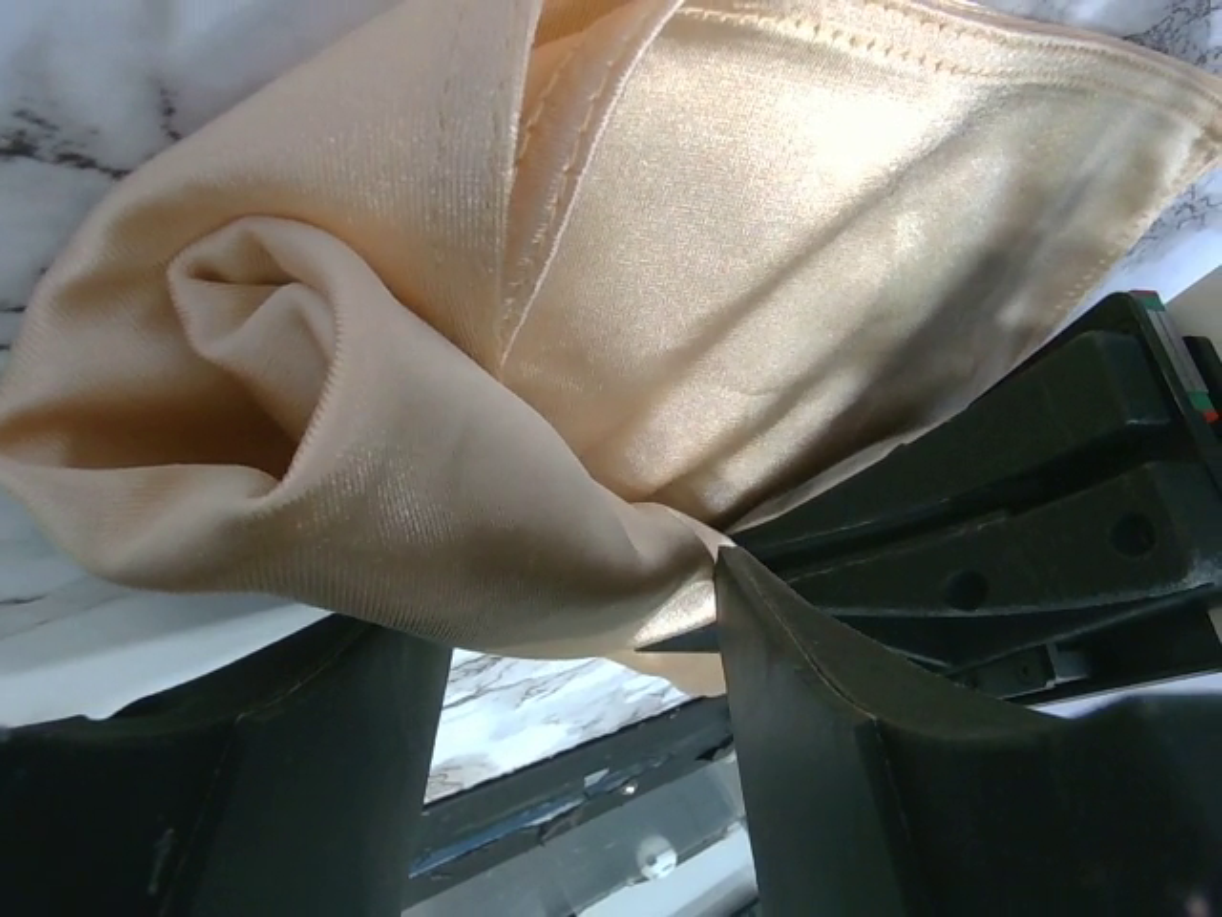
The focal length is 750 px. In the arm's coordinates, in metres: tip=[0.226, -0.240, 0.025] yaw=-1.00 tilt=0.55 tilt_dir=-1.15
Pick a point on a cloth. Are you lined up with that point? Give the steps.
Cloth: pixel (503, 304)
Going straight down, the gripper lands at: (584, 561)
Offset right in the picture ~ -0.004 m
Offset up in the picture ~ 0.063 m
Picture right, in the arm's axes = (cos(yaw), sin(yaw)) = (cos(-1.00), sin(-1.00)) = (0.540, -0.841)
Picture up, in the arm's axes = (-sin(yaw), cos(yaw)) = (0.841, 0.540)
Move = offset right * picture right + offset up * picture up = -0.004 * (0.540, -0.841) + 0.063 * (0.841, 0.540) = (0.051, 0.037) m
Goal = tip + move = (0.226, -0.240) + (0.051, 0.037) = (0.277, -0.203) m
Distance to move = sqrt(0.051**2 + 0.037**2) = 0.063 m
Lined up (within 0.02 m)? 0.063 >= 0.02, so no
